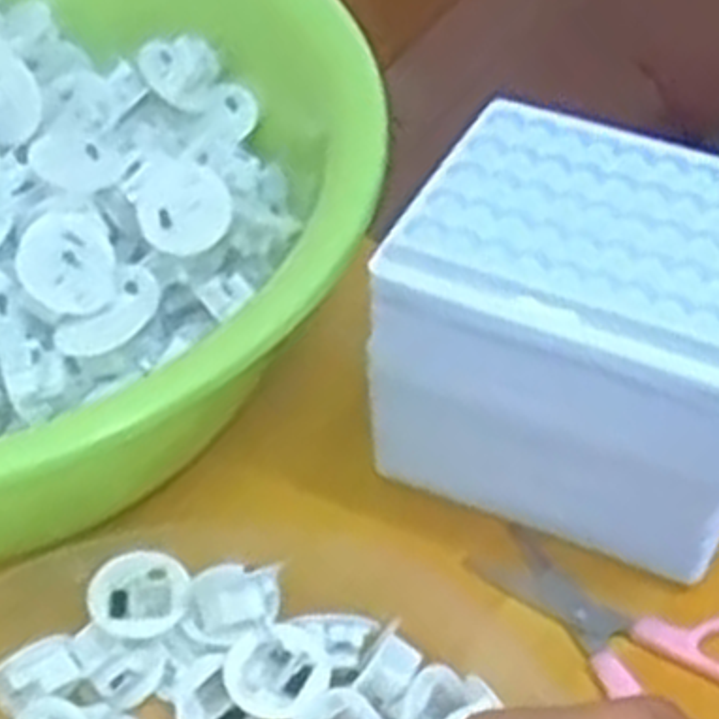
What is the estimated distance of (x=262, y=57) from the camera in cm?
61.2

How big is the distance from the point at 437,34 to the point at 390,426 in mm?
1084

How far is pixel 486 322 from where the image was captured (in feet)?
1.490

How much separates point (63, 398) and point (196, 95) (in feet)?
0.518

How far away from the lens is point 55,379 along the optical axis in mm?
517

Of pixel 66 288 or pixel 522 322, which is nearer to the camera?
pixel 522 322

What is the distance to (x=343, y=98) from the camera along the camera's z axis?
56.8cm

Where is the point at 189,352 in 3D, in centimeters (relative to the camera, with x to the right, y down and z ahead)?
(-5.8, -0.1, 52.2)

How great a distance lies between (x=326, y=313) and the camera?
1.915ft

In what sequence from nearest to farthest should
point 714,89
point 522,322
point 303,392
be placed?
point 522,322, point 303,392, point 714,89

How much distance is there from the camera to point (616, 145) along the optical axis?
0.495 meters

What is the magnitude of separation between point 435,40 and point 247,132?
962mm

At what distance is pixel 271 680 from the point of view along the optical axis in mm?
474

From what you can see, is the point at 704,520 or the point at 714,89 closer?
the point at 704,520

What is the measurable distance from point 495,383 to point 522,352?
19 mm

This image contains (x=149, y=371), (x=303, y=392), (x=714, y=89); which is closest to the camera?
(x=149, y=371)

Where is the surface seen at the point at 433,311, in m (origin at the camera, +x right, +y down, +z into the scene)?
(0.023, -0.014, 0.460)

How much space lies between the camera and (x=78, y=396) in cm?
52.0

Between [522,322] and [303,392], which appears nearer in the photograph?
[522,322]

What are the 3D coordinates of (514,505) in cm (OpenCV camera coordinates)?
(5.5, 5.1, 52.1)

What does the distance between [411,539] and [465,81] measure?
42.26 inches

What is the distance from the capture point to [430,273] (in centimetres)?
45.8

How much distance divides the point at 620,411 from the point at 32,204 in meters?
0.233
